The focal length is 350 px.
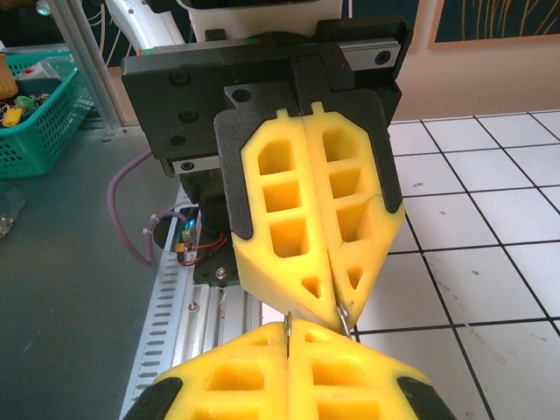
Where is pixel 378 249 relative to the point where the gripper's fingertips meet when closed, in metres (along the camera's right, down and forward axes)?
(0.026, -0.024, 0.004)

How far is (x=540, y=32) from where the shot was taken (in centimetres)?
61.4

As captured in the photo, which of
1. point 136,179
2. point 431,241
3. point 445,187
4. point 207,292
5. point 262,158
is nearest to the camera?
point 262,158

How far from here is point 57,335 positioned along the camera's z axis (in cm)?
37.6

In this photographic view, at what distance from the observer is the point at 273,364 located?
0.068m

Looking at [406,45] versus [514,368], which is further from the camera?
[514,368]

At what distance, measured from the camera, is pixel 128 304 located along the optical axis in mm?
398

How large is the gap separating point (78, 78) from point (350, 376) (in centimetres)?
77.4

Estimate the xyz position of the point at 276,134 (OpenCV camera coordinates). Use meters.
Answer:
(-0.001, -0.023, 0.101)

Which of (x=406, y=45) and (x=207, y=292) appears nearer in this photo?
(x=406, y=45)

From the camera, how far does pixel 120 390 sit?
0.330 m

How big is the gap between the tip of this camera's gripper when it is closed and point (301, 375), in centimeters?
2.9

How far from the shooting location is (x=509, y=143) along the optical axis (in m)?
0.572

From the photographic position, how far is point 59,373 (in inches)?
13.61

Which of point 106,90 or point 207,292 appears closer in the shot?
point 207,292

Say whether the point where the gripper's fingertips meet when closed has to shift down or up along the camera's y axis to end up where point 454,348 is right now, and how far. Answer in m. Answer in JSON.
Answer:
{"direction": "down", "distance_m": 0.099}

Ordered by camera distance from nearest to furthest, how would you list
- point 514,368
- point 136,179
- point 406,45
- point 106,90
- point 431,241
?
point 406,45 → point 514,368 → point 431,241 → point 136,179 → point 106,90

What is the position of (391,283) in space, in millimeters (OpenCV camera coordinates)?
(129, 80, 396)

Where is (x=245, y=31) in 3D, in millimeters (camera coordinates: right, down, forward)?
(-12, -65, 124)

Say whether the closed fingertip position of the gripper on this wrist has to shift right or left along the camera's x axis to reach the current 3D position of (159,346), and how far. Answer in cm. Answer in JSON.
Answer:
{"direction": "left", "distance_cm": 12.7}

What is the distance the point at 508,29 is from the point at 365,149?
2.310ft

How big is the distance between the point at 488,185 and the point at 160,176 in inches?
19.96

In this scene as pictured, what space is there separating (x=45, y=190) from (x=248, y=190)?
1.959 ft

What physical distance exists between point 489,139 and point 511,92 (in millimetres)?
183

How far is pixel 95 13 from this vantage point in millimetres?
574

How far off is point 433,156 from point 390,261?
0.786 feet

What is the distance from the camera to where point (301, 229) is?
0.100 metres
